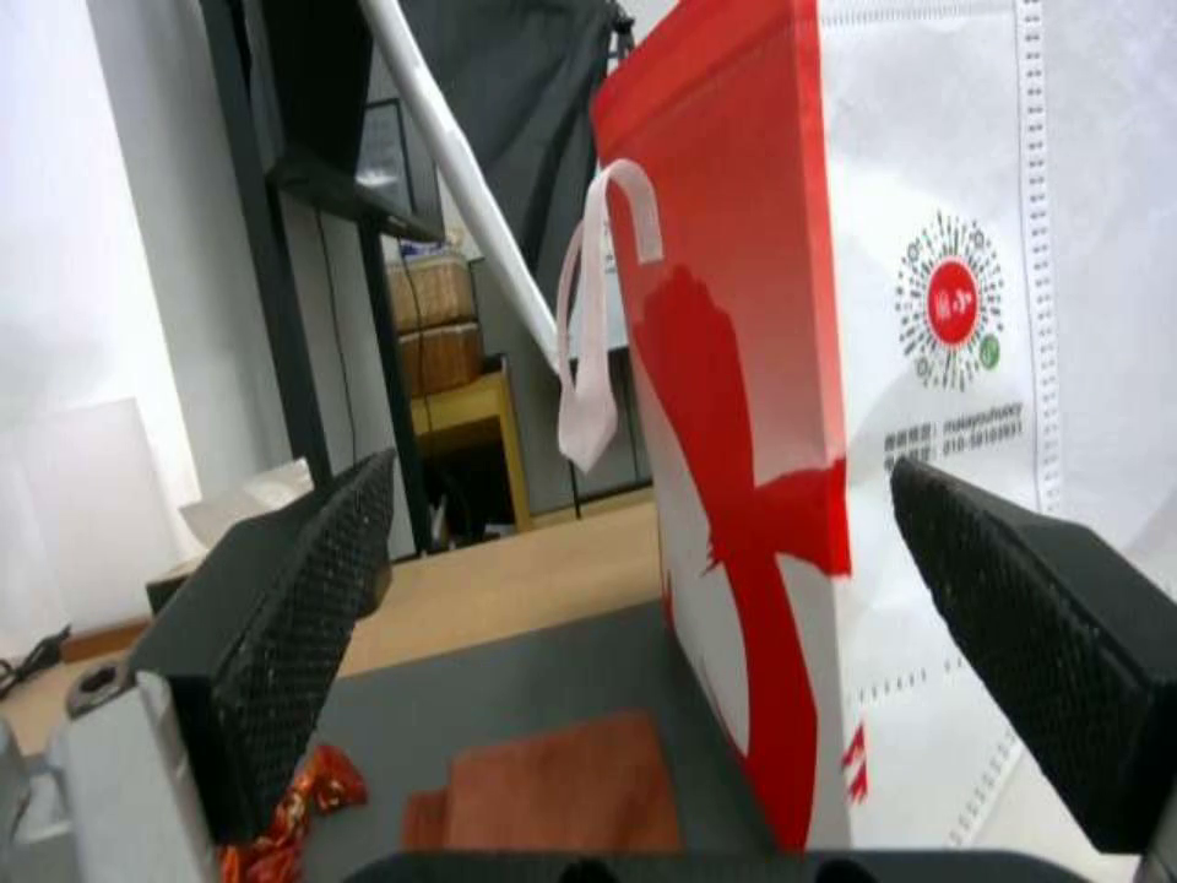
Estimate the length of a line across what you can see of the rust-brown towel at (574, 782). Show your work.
True size ≈ 12.7 cm
Edge pixels: (449, 785), (670, 781)
Size in the image = √((670 − 449)² + (785 − 781)²) = 221 px
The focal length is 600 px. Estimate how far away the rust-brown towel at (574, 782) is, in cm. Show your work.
Depth = focal length × true size ÷ size in the image = 600 × 12.7 ÷ 221 = 34.5 cm
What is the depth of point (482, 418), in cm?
227.9
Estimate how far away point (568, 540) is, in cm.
77.5
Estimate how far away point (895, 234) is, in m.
0.196
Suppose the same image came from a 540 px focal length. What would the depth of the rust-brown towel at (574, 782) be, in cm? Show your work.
Depth = focal length × true size ÷ size in the image = 540 × 12.7 ÷ 221 = 31.0 cm
